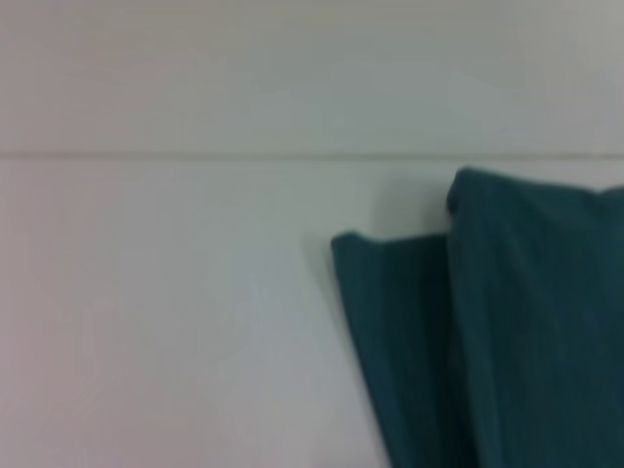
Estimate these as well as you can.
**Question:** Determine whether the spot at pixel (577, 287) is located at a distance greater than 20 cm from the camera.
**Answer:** Yes.

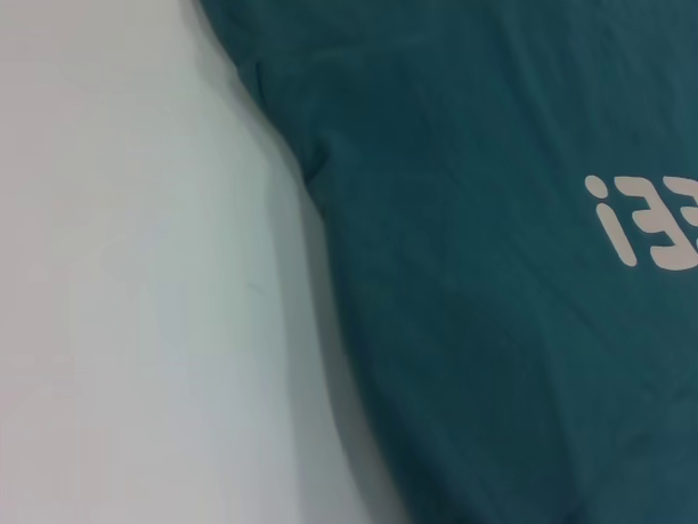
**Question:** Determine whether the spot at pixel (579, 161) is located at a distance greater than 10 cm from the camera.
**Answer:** Yes.

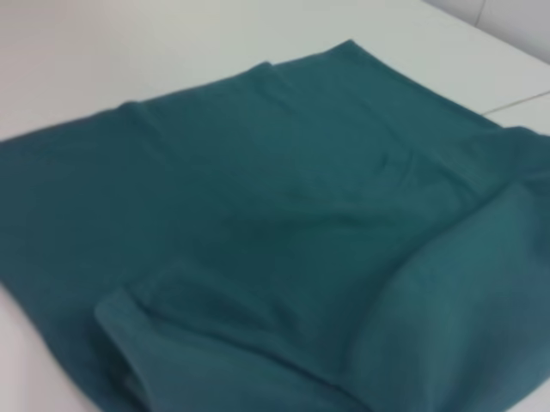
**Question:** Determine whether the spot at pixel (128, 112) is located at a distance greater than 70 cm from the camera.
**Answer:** No.

